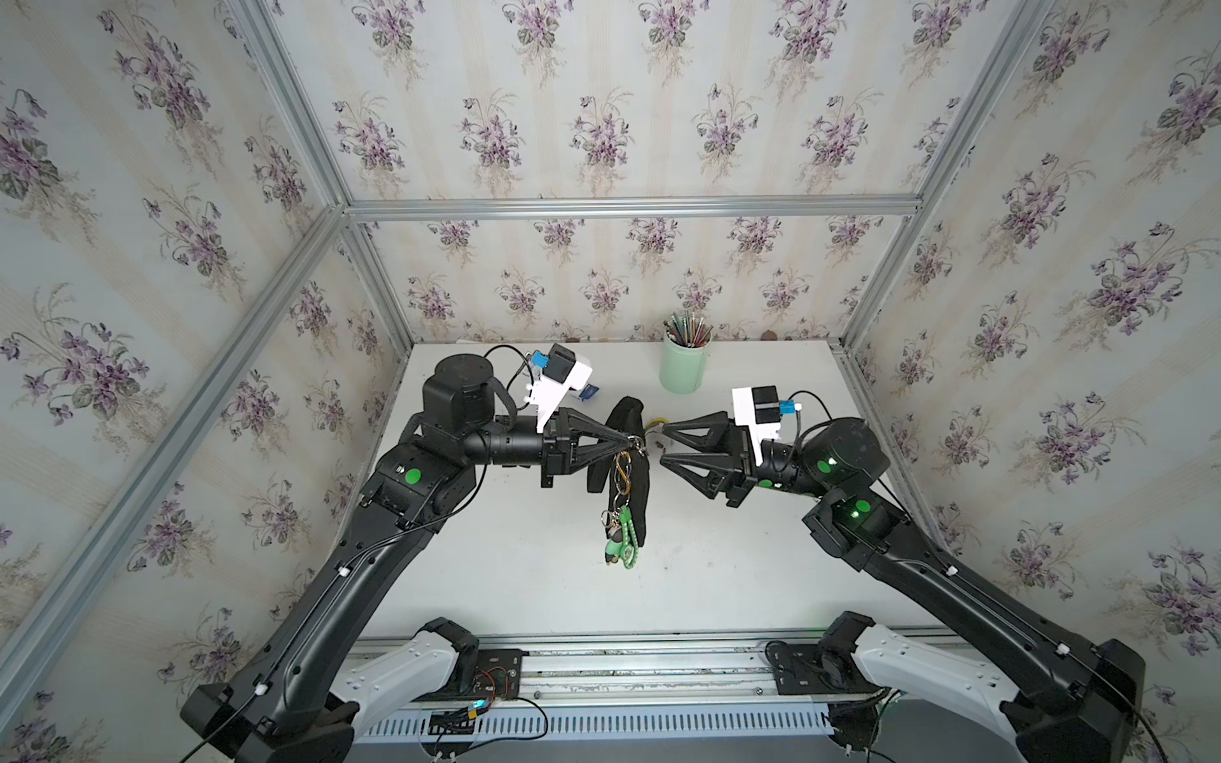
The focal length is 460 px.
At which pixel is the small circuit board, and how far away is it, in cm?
(450, 723), 72.6 cm
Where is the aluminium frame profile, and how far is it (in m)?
(792, 201), 0.964 m
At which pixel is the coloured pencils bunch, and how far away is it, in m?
(690, 330), 1.073 m
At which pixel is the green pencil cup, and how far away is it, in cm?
(682, 372), 111.8 cm
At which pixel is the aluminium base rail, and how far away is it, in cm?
(762, 691), 73.4 cm
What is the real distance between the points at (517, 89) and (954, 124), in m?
0.803
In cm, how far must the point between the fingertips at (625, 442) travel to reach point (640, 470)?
4.2
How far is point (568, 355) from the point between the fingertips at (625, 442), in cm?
13.2
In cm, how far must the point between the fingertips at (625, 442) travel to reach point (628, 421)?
17.1
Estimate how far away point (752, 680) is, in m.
0.747
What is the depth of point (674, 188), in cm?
97.3
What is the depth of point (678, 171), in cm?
94.1
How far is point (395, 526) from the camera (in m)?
0.422
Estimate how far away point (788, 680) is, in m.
0.737
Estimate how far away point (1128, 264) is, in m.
0.630
